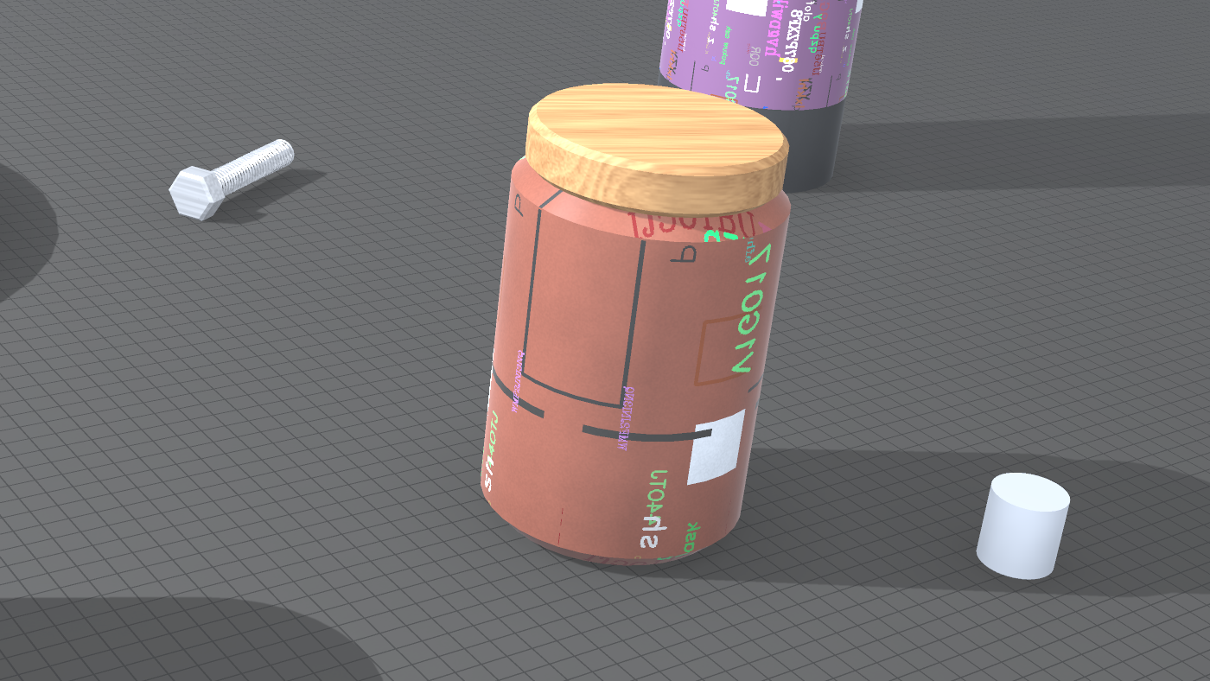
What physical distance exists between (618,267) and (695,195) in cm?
2.9

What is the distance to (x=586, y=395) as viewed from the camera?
560 millimetres

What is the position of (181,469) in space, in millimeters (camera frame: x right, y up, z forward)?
(-131, -40, 609)

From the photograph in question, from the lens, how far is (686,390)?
56.0 centimetres

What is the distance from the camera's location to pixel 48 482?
593 millimetres

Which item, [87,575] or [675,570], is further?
[675,570]

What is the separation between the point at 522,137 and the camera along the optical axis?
930mm

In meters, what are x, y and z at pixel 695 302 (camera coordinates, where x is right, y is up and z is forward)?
(0.025, 0.010, 0.548)

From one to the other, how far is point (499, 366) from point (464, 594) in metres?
0.068

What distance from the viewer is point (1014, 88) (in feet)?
3.618

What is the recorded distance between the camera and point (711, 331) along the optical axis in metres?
0.554

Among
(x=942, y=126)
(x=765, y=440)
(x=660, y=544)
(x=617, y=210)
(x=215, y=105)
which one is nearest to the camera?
(x=617, y=210)

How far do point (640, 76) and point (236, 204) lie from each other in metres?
0.297

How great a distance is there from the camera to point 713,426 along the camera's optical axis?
1.871 ft

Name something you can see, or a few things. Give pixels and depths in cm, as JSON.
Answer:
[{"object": "jar", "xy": [633, 321], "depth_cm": 54.8}]

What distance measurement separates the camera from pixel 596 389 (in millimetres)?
558

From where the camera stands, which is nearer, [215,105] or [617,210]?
[617,210]

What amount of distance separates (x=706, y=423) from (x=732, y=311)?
0.035 m
